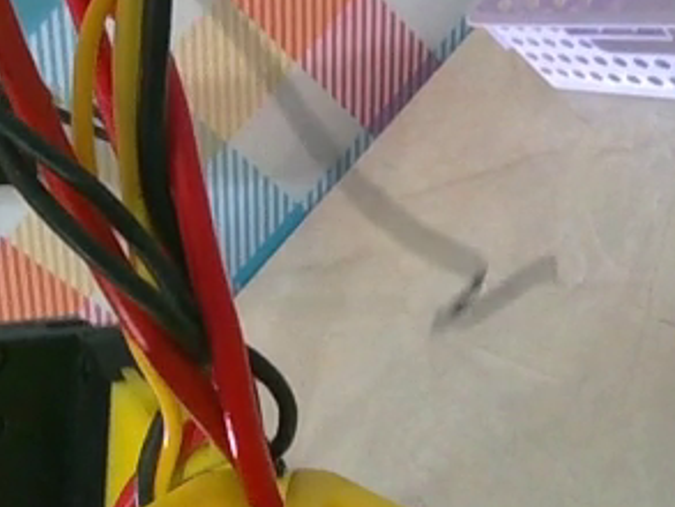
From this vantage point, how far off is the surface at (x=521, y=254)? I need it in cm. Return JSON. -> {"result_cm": 53.1}
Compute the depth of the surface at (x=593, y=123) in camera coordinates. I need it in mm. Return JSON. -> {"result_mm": 555}
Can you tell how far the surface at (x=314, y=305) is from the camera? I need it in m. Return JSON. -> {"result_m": 0.650}
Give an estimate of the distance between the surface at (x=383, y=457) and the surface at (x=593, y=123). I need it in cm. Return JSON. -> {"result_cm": 23.4}
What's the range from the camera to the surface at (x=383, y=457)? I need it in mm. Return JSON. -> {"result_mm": 511}
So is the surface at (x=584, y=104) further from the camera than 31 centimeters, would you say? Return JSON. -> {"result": true}
